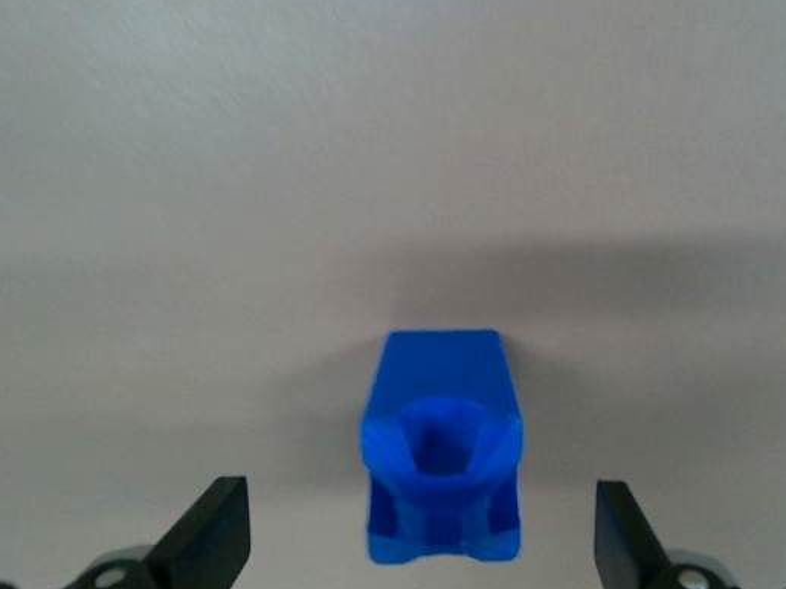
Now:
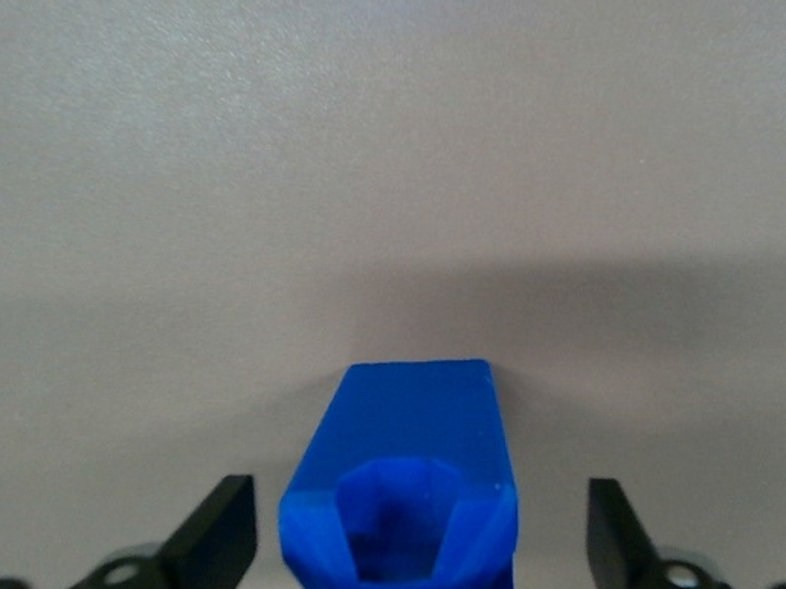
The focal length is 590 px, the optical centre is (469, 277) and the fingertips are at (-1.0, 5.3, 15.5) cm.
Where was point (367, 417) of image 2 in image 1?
[410, 370]
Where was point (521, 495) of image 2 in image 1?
[525, 426]
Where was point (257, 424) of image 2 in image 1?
[315, 378]
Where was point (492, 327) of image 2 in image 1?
[502, 299]
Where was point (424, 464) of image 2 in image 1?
[456, 403]
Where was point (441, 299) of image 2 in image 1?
[462, 279]
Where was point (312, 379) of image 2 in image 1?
[358, 342]
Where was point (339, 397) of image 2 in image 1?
[386, 356]
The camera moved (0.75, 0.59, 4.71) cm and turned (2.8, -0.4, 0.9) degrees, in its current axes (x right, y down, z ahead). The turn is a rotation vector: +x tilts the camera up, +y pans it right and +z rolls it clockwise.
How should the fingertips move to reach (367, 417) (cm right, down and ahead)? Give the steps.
In image 1: (410, 370)
Lens distortion: small
Corrected for the turn = (410, 370) rotated by (-2.8, 0.4, -0.9) degrees = (415, 401)
Shift in x = 415 − 367 = 48 px
Pixels from centre = 415 − 469 = -54 px
Depth = (focal length × move right − pixels from centre × move ahead) ÷ shift = (590 × 0.75 − (-54) × 4.71) ÷ 48 = (442.5 − (-254.34)) ÷ 48 = 696.84 ÷ 48 = 14.5 cm
Right of the camera = (x − centre x) × depth ÷ focal length = (367 − 469) × 14.5 ÷ 590 = -2.5 cm
Down from the camera = (y − centre y) × depth ÷ focal length = (417 − 277) × 14.5 ÷ 590 = 3.4 cm
From the fingertips = (right, down, depth) − fingertips = (-2.5, 3.4, 14.5) − (-1.0, 5.3, 15.5) = (-1.5, -1.9, -1.0) cm
Between the fingers? no
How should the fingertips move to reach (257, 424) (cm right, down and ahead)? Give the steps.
In image 1: (315, 378)
Lens distortion: small
Corrected for the turn = (315, 378) rotated by (-2.8, 0.4, -0.9) degrees = (320, 410)
Shift in x = 320 − 257 = 63 px
Pixels from centre = 320 − 469 = -149 px
Depth = (focal length × move right − pixels from centre × move ahead) ÷ shift = (590 × 0.75 − (-149) × 4.71) ÷ 63 = (442.5 − (-701.79)) ÷ 63 = 1144.29 ÷ 63 = 18.2 cm
Right of the camera = (x − centre x) × depth ÷ focal length = (257 − 469) × 18.2 ÷ 590 = -6.5 cm
Down from the camera = (y − centre y) × depth ÷ focal length = (424 − 277) × 18.2 ÷ 590 = 4.5 cm
From the fingertips = (right, down, depth) − fingertips = (-6.5, 4.5, 18.2) − (-1.0, 5.3, 15.5) = (-5.5, -0.8, 2.7) cm
Between the fingers? no
